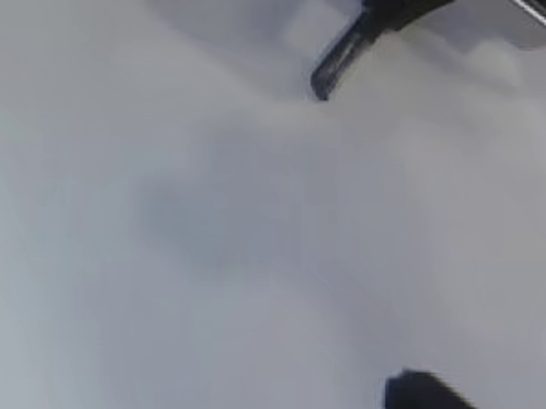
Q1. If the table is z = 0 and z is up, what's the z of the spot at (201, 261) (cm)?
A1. Roughly 0.0 cm

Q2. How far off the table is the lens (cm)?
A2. Roughly 36.3 cm

